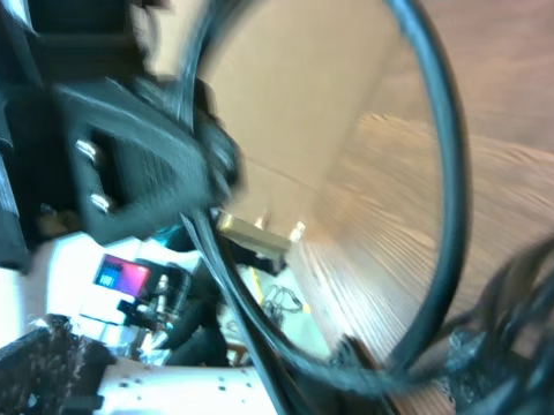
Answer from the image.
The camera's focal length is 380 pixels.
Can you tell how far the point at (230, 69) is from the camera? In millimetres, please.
around 841 mm
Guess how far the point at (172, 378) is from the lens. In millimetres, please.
around 412 mm
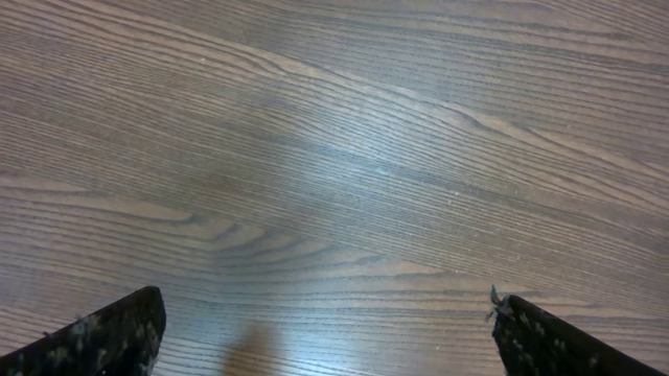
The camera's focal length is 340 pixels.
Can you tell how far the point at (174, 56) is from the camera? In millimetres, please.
around 303 mm
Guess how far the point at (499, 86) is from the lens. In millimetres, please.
around 338 mm
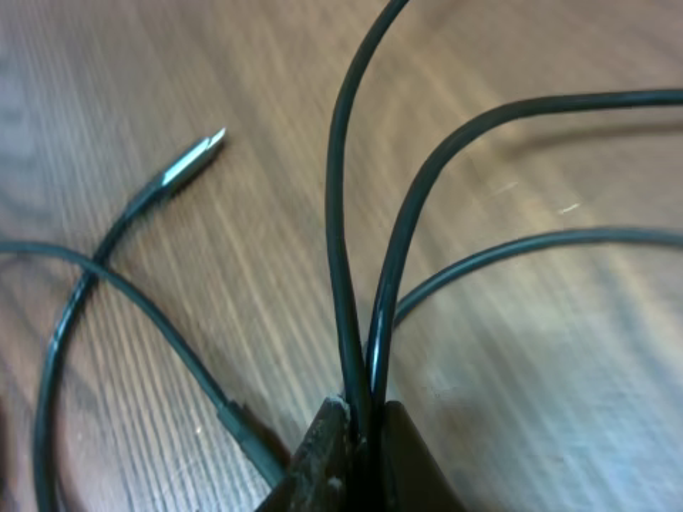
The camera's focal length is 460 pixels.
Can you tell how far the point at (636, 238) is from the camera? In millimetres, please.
around 127 mm
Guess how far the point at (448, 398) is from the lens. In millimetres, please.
around 126 mm
